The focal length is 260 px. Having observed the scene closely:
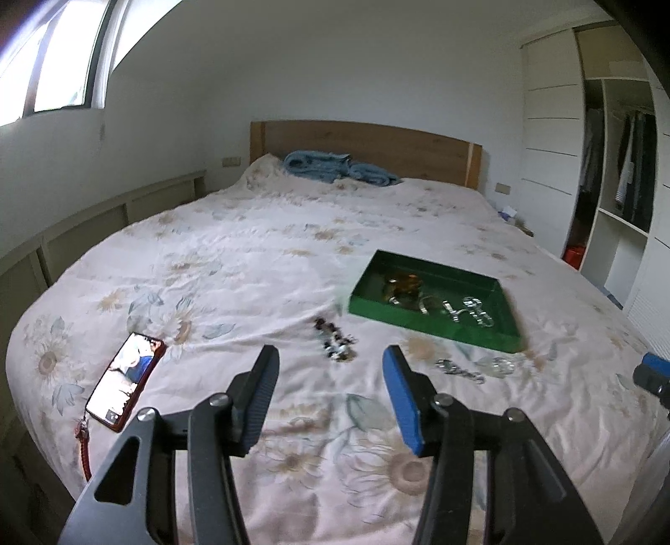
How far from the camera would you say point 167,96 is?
1.12 metres

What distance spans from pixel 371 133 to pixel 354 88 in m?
0.41

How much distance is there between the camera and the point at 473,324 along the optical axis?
0.40m

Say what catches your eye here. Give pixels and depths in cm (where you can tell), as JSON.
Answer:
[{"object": "folded blue blanket", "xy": [335, 167], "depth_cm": 150.4}, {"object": "silver chain", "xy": [458, 369]}, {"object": "clear ring", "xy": [500, 366]}, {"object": "wide bed", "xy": [260, 260], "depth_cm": 56.0}, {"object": "red-cased phone", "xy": [125, 382], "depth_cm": 24.3}, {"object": "dark beaded bracelet", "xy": [335, 343]}]

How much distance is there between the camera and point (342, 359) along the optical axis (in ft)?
1.07

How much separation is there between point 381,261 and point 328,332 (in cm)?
26.4

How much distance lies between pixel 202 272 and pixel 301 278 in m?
0.21

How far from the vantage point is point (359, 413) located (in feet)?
0.84

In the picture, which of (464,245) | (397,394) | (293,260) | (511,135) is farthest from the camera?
(511,135)

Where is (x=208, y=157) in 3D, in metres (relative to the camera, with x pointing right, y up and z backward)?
(-1.057, 1.067, -1.846)

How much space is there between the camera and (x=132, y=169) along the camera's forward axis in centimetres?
106.1

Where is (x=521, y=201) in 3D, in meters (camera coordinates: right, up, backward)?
(1.696, 0.724, -1.769)

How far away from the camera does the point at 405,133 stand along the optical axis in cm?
163.9

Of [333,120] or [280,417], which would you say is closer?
[280,417]

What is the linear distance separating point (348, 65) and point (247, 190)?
1.32 meters

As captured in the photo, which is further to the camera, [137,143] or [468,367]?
[137,143]

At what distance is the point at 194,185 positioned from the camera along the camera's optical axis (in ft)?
5.95

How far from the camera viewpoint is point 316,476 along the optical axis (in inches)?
7.52
